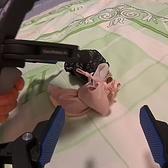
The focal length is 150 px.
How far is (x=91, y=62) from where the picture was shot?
0.759 feet

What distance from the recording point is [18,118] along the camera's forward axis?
9.16 inches

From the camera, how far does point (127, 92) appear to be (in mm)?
231

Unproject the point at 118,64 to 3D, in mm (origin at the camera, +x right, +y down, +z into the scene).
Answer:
(68, -39, 284)

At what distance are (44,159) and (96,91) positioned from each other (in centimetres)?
12.9

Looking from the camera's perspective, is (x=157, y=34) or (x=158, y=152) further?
(x=157, y=34)

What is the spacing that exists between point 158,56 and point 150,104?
0.12m

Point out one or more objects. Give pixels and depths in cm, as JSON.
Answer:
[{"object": "knotted bag", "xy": [88, 96], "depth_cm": 19.3}]

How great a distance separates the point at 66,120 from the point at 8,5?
0.18m

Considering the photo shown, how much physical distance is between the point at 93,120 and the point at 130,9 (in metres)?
0.46

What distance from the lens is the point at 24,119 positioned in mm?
229

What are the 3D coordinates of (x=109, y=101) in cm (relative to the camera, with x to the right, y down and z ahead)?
(4.0, 2.7, 22.3)

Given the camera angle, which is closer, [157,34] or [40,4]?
[157,34]

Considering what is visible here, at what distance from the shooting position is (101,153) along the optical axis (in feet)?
0.55

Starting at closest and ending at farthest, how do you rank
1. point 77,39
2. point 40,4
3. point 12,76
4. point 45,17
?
point 12,76 < point 77,39 < point 45,17 < point 40,4

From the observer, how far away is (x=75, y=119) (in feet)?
0.71

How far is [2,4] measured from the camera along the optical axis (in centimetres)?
138.4

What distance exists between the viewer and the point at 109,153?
0.543ft
